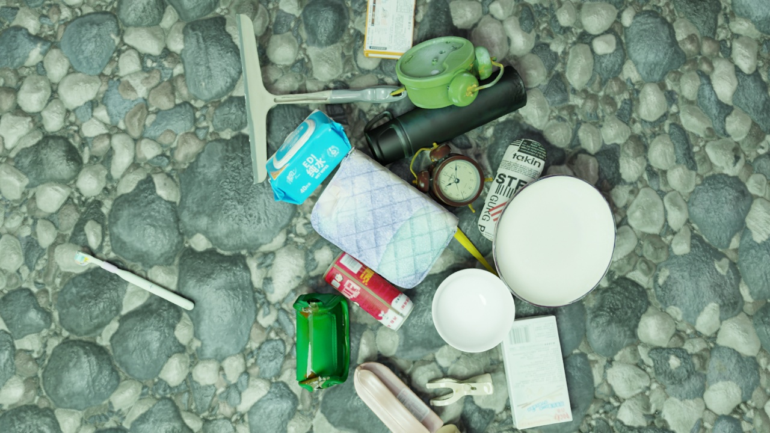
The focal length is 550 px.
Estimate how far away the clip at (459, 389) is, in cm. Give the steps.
Edges: (430, 402), (493, 385)
Physical size across the view ~ 9.7 cm
Size in pixels = sqrt((493 - 430)**2 + (402 - 385)**2) = 65 px
Distance = focal length * physical size / size in pixels = 550 * 9.7 / 65 = 82.1 cm
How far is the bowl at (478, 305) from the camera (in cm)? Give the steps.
Edges: (473, 268), (473, 352)
Physical size across the view ~ 12.4 cm
Size in pixels = 352 - 268 = 84 px
Distance = focal length * physical size / size in pixels = 550 * 12.4 / 84 = 81.2 cm
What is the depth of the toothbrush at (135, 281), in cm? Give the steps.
Edges: (74, 255), (194, 305)
Physical size across the view ~ 19.4 cm
Size in pixels = sqrt((194 - 74)**2 + (305 - 255)**2) = 130 px
Distance = focal length * physical size / size in pixels = 550 * 19.4 / 130 = 82.1 cm
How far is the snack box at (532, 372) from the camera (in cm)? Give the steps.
Edges: (526, 318), (544, 425)
Physical size across the view ~ 16.3 cm
Size in pixels = sqrt((544 - 526)**2 + (425 - 318)**2) = 109 px
Distance = focal length * physical size / size in pixels = 550 * 16.3 / 109 = 82.2 cm
